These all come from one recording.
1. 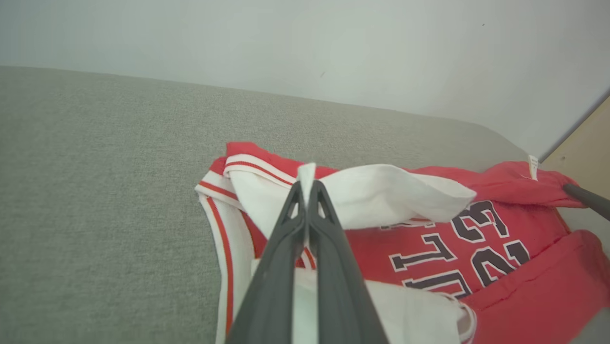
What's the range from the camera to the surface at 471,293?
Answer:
17.5 cm
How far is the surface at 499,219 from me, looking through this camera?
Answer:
24.1 cm
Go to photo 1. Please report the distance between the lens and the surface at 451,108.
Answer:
73.4 cm
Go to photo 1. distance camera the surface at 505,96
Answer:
77.0 cm
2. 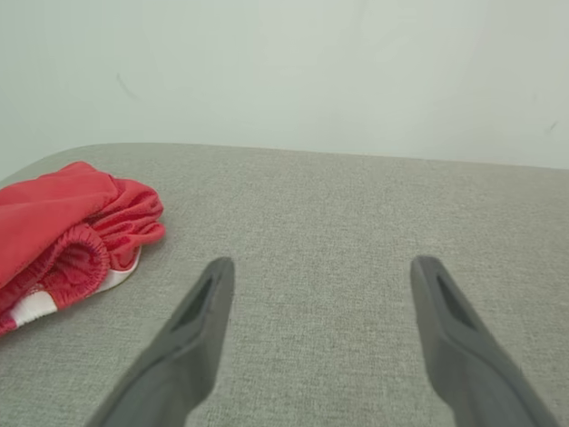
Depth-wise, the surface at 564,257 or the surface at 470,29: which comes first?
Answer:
The surface at 564,257
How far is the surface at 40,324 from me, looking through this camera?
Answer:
24.5 cm
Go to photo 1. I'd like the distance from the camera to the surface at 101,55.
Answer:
40.8 cm
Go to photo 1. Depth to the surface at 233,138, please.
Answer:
24.3 cm
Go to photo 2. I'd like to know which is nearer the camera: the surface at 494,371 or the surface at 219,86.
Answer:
The surface at 494,371
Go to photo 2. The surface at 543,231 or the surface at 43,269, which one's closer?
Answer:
The surface at 43,269
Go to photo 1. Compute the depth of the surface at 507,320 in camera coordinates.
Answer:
16.1 cm
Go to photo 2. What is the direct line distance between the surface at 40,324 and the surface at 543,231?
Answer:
33.3 cm
